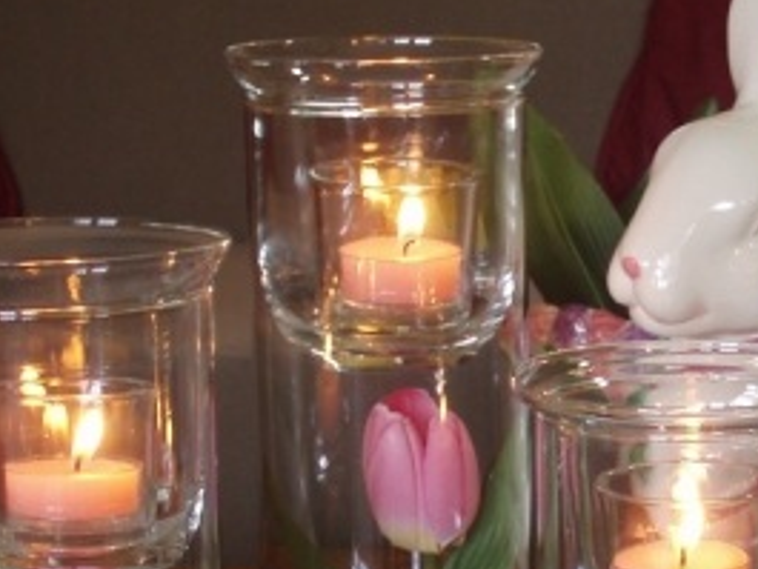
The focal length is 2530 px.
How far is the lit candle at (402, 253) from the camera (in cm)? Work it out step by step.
Edge pixels: (338, 252), (463, 252)
Physical span ≈ 3.7 cm
Apparent span = 463 − 338 = 125 px
Depth = focal length × physical span / apparent span = 2530 × 3.7 / 125 = 74.9 cm
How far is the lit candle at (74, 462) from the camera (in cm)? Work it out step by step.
Edge pixels: (2, 462), (146, 462)
Physical span ≈ 3.8 cm
Apparent span = 146 − 2 = 144 px
Depth = focal length × physical span / apparent span = 2530 × 3.8 / 144 = 66.8 cm
